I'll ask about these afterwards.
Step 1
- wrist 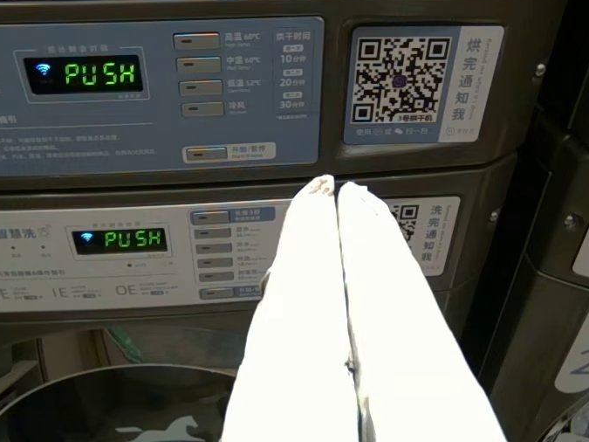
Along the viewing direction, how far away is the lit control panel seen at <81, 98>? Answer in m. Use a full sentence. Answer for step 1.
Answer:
The camera depth at the lit control panel seen at <81, 98> is 0.367 m.
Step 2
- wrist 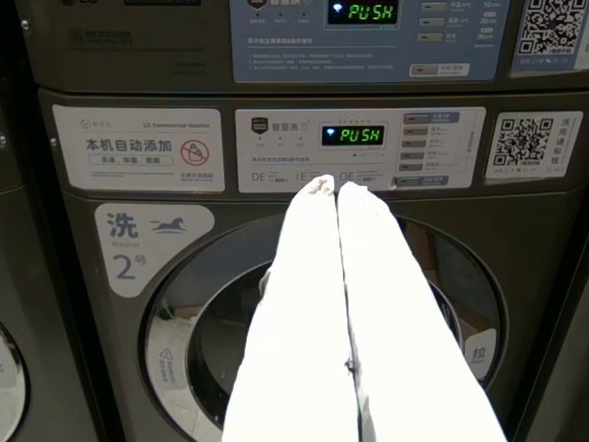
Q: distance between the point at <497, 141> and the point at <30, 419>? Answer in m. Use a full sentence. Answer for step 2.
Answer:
Measured in 3D, the distance from the point at <497, 141> to the point at <30, 419> is 0.831 m.
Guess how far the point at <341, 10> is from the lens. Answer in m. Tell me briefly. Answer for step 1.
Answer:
The depth of the point at <341, 10> is 0.354 m.
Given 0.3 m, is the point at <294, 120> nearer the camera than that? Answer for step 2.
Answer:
No
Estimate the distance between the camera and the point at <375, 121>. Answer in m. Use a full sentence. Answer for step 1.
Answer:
The distance between the lens and the point at <375, 121> is 0.408 m.
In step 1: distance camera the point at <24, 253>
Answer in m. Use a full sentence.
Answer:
In camera coordinates, the point at <24, 253> has a depth of 0.440 m.
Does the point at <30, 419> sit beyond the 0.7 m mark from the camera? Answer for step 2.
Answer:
Yes
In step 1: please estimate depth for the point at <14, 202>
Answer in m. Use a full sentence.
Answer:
The photo places the point at <14, 202> at a depth of 0.412 m.
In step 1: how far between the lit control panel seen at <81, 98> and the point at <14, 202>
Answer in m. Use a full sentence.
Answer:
distance from the lit control panel seen at <81, 98> to the point at <14, 202> is roughly 0.104 m
